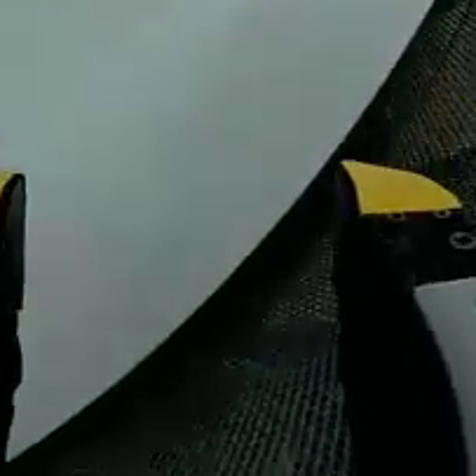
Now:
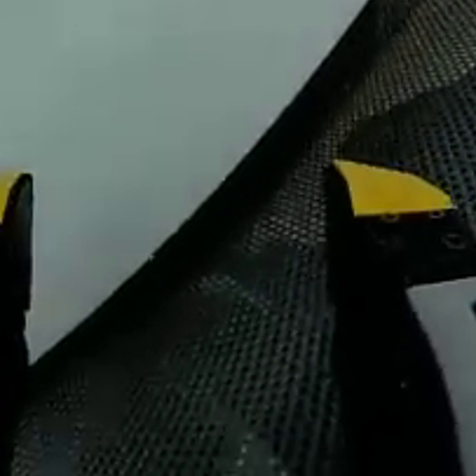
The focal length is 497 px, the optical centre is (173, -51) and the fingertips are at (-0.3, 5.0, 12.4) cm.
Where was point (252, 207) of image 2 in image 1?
[275, 282]
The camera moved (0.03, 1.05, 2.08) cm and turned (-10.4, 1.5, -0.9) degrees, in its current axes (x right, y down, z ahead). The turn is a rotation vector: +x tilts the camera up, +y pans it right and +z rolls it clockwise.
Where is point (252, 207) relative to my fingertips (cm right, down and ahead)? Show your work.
Match in image 1: (275, 282)
Lens distortion: too large to triangulate
Depth ≈ 14.6 cm
Right of the camera ≈ 2.6 cm
Down from the camera ≈ 8.5 cm
Offset = (right, down, depth) - fingertips = (2.6, 8.5, 14.6) - (-0.3, 5.0, 12.4) = (2.9, 3.5, 2.2) cm
Between the fingers? no
